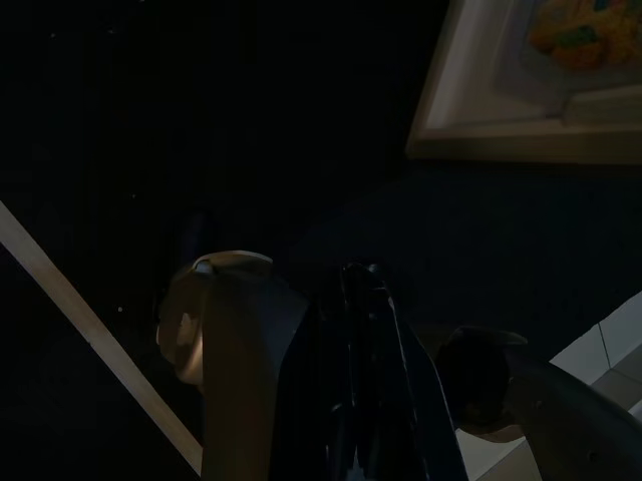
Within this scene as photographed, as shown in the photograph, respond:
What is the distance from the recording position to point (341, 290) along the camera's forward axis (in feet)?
0.29

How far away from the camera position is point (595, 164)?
1.118ft

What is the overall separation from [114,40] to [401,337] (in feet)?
1.95

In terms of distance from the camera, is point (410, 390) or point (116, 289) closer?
point (410, 390)

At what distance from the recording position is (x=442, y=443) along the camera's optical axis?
0.06m

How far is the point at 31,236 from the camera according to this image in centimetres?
52.4

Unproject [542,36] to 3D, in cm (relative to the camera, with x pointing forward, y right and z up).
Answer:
(33.2, 17.6, 16.7)

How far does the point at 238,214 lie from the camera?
23.94 inches

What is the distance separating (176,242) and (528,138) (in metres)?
0.47

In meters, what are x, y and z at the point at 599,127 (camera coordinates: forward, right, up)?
(0.322, 0.216, 0.089)

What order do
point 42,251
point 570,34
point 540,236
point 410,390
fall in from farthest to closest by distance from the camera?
point 540,236
point 42,251
point 570,34
point 410,390

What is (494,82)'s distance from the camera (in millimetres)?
468

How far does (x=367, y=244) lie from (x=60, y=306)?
464 mm

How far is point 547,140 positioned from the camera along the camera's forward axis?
1.215 feet

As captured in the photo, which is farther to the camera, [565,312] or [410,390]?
[565,312]

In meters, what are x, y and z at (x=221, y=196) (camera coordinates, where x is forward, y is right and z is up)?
(0.596, -0.159, 0.061)

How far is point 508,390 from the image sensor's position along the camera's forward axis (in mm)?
297

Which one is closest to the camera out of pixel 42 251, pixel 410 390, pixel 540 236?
pixel 410 390

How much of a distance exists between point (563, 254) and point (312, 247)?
565mm

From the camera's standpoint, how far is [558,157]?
0.37 metres

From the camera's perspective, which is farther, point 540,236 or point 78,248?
point 540,236

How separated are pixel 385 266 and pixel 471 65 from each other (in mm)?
339

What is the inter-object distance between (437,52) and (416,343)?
61.8cm
